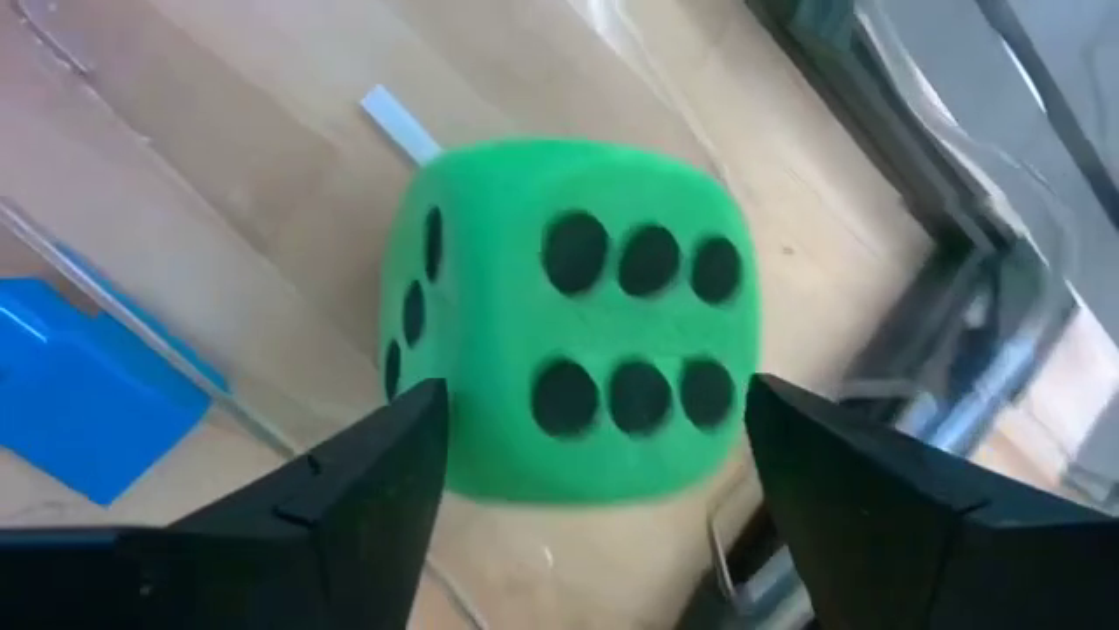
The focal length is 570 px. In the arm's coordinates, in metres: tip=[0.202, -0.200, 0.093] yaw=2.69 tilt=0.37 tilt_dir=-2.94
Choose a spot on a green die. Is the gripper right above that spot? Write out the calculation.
Green die: pixel (569, 315)
Going straight down, the gripper lands at: (595, 396)
Gap right in the image ≈ -0.005 m
Gap up in the image ≈ 0.018 m
Image right, in the arm's axes = (cos(yaw), sin(yaw)) = (cos(2.69), sin(2.69)) = (-0.900, 0.436)
Image up, in the arm's axes = (-sin(yaw), cos(yaw)) = (-0.436, -0.900)
Move = gap right × image right + gap up × image up = -0.005 × (-0.900, 0.436) + 0.018 × (-0.436, -0.900) = (-0.003, -0.018) m
New position = tip + move = (0.202, -0.200) + (-0.003, -0.018) = (0.199, -0.218) m
Distance to move = √((-0.003)² + (-0.018)²) = 0.018 m
Lined up (within 0.02 m)? 0.018 < 0.02, so yes
